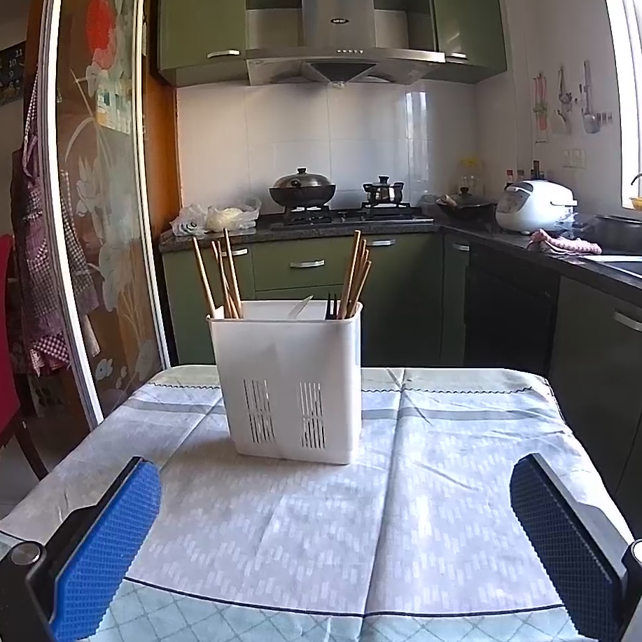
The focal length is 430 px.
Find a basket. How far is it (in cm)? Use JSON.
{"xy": [289, 377], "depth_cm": 40.1}
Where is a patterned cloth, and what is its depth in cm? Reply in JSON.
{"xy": [367, 623], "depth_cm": 25.2}
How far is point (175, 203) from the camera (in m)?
2.13
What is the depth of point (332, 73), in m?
1.84
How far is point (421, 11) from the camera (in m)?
1.75
